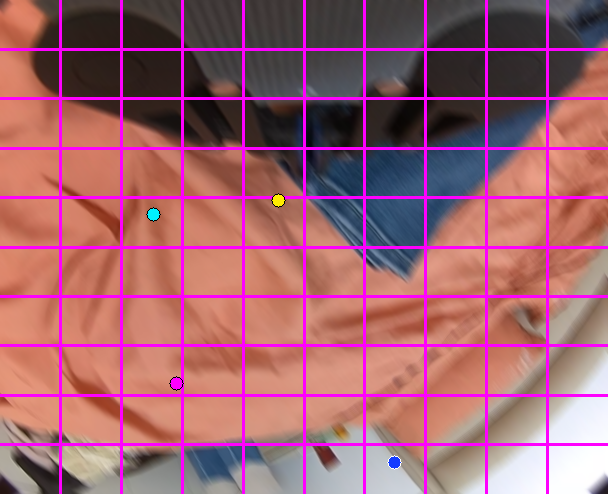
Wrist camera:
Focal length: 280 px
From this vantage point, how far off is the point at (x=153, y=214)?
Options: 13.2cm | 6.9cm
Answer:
13.2cm
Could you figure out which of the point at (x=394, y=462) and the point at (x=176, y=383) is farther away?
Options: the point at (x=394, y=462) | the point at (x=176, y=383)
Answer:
the point at (x=394, y=462)
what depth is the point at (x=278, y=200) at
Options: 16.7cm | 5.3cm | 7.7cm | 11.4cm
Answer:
16.7cm
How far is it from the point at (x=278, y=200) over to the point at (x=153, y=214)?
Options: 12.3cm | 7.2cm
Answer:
7.2cm
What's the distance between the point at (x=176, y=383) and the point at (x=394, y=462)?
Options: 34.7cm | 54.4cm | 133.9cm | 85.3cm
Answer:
133.9cm
